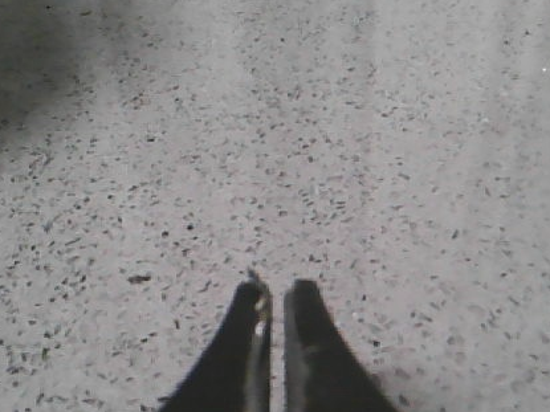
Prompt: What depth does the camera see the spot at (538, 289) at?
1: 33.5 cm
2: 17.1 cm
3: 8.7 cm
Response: 2

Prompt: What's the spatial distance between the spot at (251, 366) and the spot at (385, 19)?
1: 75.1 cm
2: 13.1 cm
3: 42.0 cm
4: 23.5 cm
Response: 4

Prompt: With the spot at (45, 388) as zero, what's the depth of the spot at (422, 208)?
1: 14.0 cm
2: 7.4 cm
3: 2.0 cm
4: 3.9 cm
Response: 4

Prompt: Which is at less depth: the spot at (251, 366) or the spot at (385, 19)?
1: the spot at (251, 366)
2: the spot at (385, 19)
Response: 1

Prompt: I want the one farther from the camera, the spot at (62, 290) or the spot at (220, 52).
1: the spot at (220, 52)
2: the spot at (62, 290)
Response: 1

